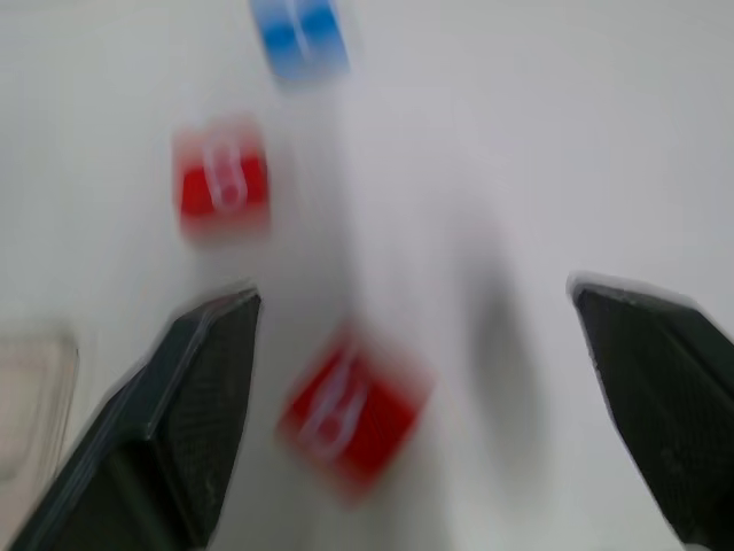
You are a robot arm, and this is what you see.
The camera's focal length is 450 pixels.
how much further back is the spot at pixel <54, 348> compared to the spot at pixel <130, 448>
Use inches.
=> 3.6 inches
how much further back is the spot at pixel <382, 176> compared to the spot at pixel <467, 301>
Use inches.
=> 0.8 inches
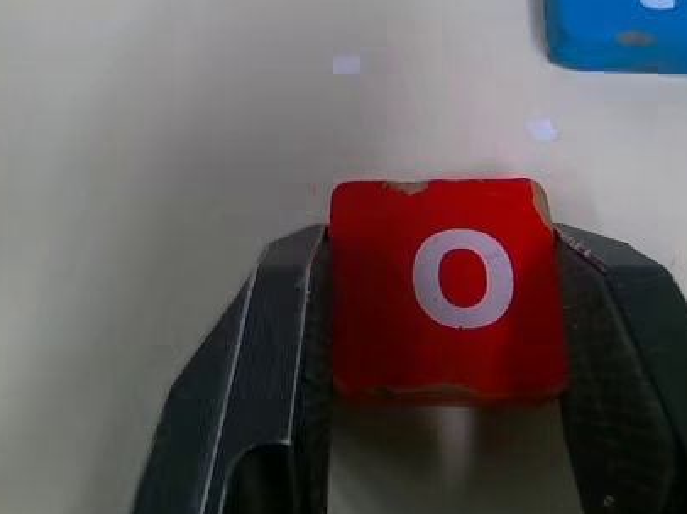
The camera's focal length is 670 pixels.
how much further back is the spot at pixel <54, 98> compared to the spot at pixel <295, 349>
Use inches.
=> 2.2 inches
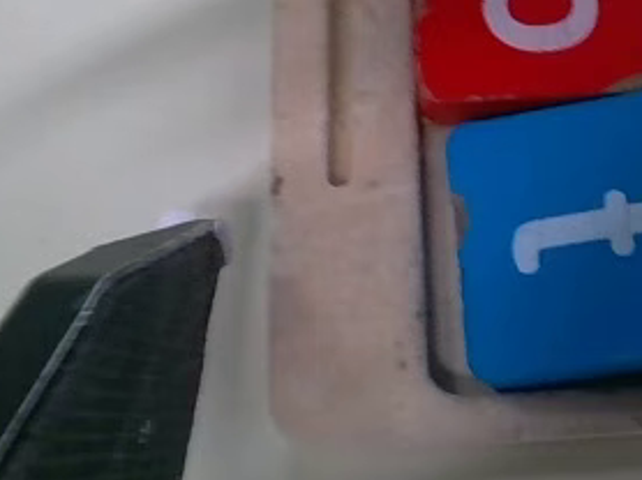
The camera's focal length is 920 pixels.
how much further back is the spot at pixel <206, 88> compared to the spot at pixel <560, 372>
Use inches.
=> 1.2 inches
